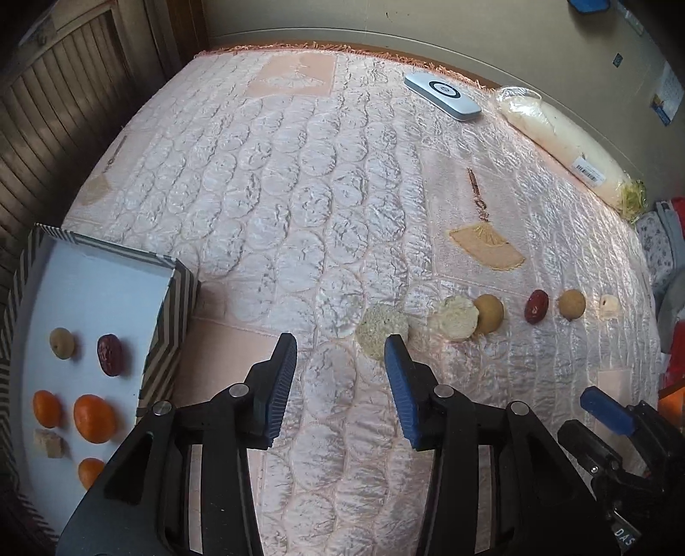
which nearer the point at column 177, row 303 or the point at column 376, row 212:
the point at column 177, row 303
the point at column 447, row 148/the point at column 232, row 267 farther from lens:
the point at column 447, row 148
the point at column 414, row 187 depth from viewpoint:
20cm
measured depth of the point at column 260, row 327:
15cm
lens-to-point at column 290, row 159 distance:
20cm
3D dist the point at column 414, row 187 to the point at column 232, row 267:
15cm
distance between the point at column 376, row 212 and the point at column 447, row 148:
12cm
